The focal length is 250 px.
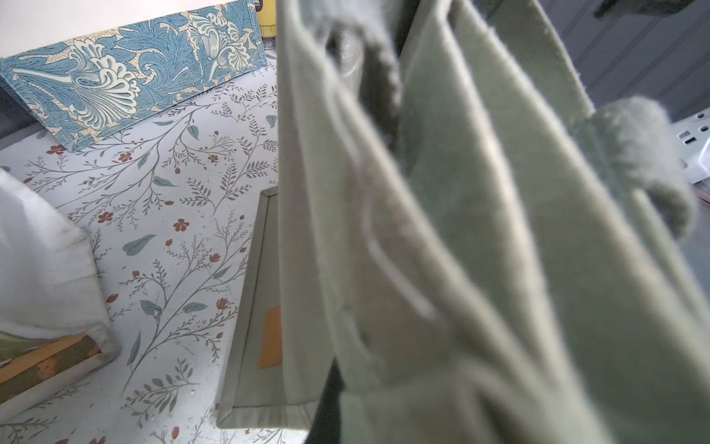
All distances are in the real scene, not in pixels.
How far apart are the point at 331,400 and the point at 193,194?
343 millimetres

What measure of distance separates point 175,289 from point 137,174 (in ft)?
0.551

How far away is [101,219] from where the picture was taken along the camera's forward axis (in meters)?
0.291

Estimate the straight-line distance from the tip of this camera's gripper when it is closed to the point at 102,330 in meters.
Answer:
0.267

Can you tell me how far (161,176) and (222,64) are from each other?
23.1cm

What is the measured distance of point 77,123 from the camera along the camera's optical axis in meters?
0.322

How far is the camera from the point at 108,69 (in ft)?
1.084

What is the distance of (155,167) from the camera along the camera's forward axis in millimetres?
338

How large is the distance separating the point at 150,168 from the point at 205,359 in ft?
0.824

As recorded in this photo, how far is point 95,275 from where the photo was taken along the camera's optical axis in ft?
0.830

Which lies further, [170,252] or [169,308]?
[170,252]

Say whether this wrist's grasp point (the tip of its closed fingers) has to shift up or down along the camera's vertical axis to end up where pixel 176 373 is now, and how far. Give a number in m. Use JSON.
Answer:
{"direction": "down", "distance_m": 0.084}

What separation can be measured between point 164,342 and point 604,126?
339mm

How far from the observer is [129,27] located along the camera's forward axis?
1.089 feet

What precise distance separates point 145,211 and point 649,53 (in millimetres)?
894

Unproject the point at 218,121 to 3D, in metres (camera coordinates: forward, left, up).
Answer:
(0.403, 0.221, 0.151)

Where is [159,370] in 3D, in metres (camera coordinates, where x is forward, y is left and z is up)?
(0.234, 0.184, -0.131)

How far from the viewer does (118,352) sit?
9.18 inches

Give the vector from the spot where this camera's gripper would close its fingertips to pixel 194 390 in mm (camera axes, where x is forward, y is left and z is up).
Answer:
(136, 150, -97)

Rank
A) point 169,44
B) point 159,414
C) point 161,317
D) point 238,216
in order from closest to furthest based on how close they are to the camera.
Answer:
point 159,414, point 161,317, point 238,216, point 169,44

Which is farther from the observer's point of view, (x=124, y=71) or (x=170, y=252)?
(x=124, y=71)

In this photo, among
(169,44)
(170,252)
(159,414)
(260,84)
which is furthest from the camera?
(260,84)

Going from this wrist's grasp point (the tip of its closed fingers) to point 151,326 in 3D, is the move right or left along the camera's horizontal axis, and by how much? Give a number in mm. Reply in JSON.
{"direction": "left", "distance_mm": 205}

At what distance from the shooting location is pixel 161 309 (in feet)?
0.849

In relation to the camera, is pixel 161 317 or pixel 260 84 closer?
pixel 161 317

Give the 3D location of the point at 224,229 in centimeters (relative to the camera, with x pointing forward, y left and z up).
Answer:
(31.5, 16.5, -0.9)

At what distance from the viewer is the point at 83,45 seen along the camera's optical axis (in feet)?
0.999
